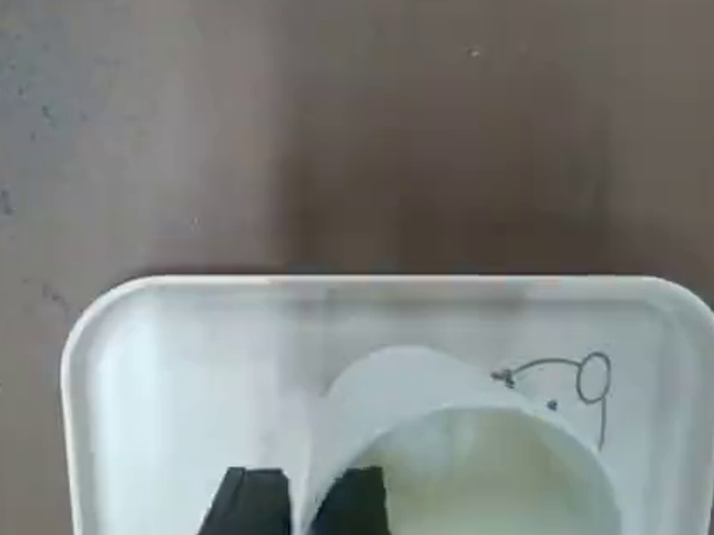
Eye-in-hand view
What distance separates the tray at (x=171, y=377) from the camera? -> Approx. 0.219 meters.
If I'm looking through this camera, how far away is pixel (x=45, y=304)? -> Approx. 0.214 meters.
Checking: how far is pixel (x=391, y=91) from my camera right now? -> Approx. 0.211 meters.
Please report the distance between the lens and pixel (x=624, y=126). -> Approx. 0.217 meters.
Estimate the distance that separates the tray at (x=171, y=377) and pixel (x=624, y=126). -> Approx. 0.171 meters.
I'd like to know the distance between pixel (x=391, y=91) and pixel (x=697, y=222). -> Approx. 0.113 meters.
